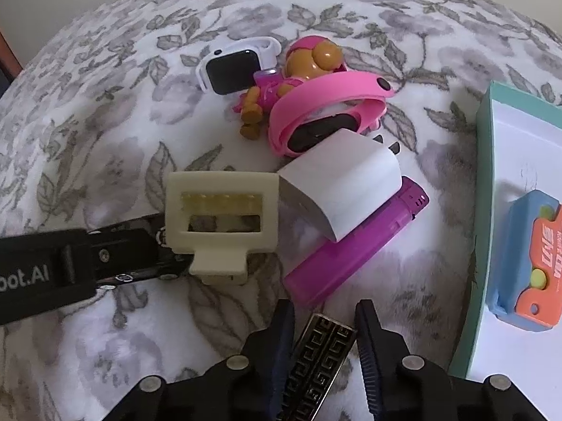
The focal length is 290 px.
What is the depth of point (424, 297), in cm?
12.7
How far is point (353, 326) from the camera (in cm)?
12.4
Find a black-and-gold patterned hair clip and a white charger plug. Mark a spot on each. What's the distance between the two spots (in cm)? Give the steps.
Black-and-gold patterned hair clip: pixel (302, 390), depth ≈ 10.8 cm
White charger plug: pixel (345, 187), depth ≈ 11.3 cm
Gap across the image ≈ 8.5 cm
Depth gap = 11.3 - 10.8 = 0.5 cm
Straight-line distance = √(gap across the image² + depth gap²) = √(8.5² + 0.5²) = 8.5 cm
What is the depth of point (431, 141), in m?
0.158
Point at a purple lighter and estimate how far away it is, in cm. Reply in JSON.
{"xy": [354, 244], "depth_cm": 12.8}
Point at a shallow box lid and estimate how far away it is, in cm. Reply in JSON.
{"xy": [487, 163], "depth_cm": 12.8}
